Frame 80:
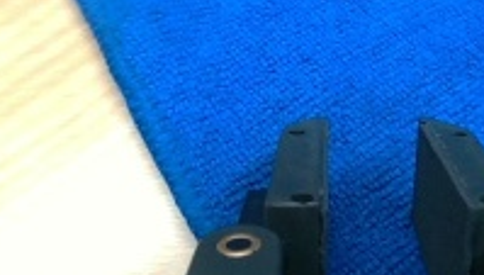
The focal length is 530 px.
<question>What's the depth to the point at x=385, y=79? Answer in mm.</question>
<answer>130</answer>
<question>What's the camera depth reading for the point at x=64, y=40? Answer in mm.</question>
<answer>146</answer>
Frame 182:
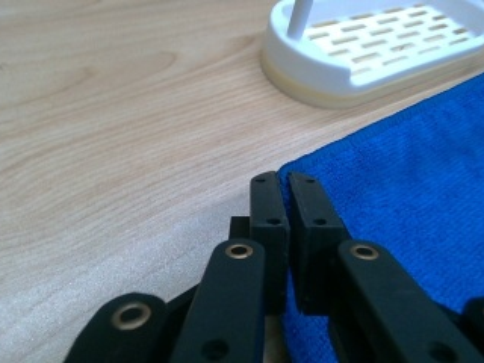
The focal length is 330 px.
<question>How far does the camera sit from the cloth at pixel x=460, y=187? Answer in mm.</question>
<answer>136</answer>
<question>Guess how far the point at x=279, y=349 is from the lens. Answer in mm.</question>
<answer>83</answer>
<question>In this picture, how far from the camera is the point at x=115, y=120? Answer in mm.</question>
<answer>143</answer>
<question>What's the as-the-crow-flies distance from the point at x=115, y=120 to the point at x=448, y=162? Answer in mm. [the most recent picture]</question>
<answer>152</answer>
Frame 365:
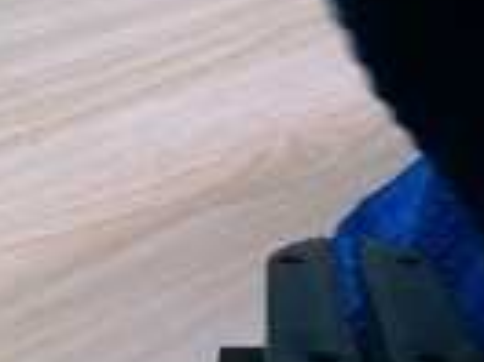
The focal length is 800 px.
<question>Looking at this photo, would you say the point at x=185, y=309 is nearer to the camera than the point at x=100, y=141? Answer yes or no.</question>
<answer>yes</answer>
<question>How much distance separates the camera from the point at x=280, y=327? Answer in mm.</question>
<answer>87</answer>
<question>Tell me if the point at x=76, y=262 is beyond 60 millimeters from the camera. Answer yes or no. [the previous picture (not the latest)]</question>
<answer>yes</answer>
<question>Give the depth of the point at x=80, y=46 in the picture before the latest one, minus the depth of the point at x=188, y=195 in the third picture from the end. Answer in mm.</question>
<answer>59</answer>
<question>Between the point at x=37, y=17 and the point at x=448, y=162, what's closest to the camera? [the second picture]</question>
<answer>point at x=448, y=162</answer>
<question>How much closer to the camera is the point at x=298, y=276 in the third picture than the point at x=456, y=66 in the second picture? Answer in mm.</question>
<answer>106</answer>
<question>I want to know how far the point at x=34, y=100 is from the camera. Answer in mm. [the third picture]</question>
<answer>262</answer>
